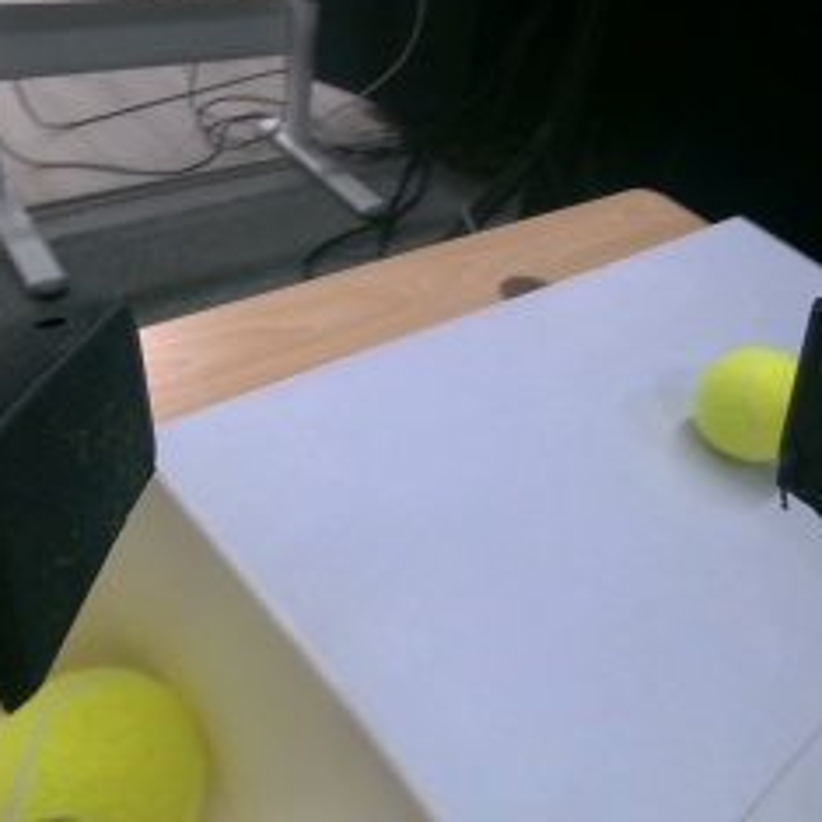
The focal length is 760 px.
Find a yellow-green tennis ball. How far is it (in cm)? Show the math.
Position in the image: (743, 400)
Opposite edges: (729, 457), (753, 348)
Apparent span = √((753 − 729)² + (457 − 348)²) = 112 px
True span ≈ 6.2 cm
Distance from the camera = focal length × true span / apparent span = 760 × 6.2 / 112 = 42.1 cm
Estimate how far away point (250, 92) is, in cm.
233.3
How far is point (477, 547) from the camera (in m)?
0.368
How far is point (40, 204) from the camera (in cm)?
170.6
